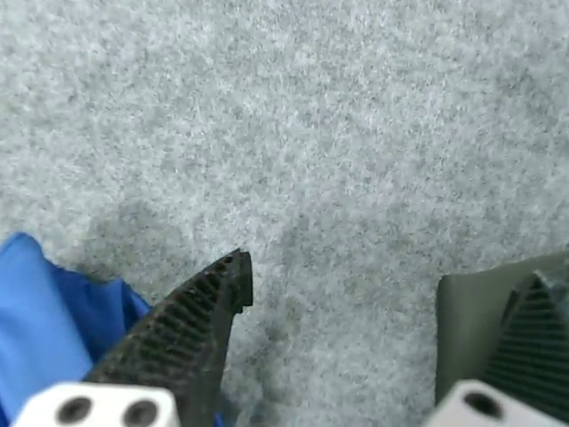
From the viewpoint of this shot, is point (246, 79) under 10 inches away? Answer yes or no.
yes

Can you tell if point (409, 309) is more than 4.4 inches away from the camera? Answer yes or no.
yes

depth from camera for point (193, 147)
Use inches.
approximately 5.7 inches

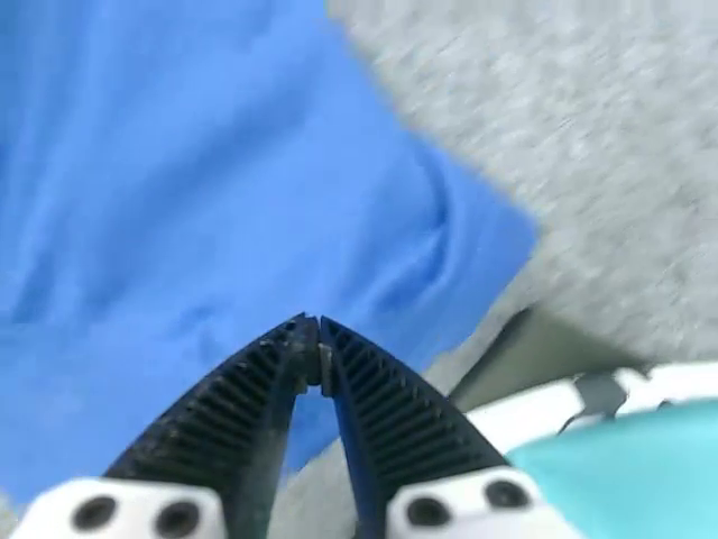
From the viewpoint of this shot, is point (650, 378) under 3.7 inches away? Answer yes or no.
no

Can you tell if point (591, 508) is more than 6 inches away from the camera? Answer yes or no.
yes

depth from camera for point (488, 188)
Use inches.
approximately 7.8 inches

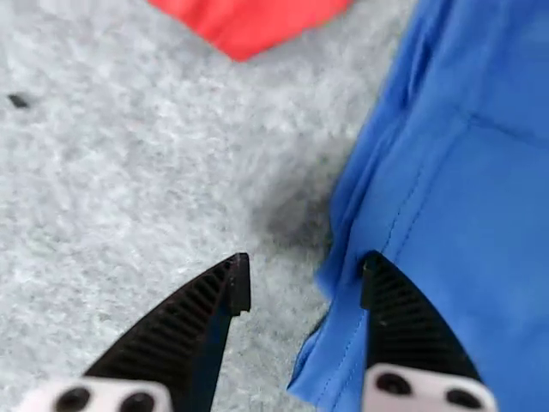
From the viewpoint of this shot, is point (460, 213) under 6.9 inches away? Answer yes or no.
yes

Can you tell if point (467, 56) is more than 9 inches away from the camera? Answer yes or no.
no

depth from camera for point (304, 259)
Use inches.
approximately 5.5 inches

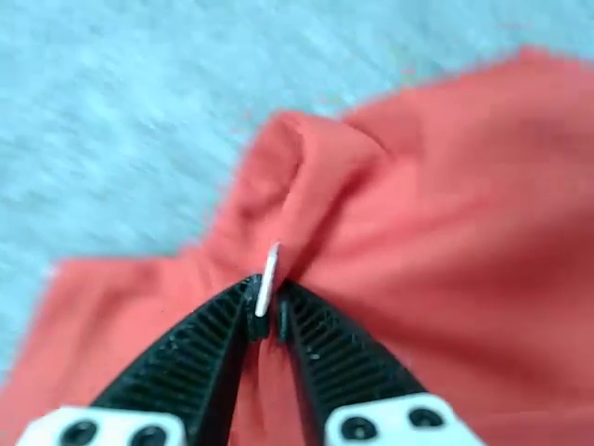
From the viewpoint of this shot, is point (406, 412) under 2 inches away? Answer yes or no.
no

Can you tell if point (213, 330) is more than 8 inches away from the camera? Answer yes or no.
no

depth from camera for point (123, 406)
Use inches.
approximately 3.2 inches

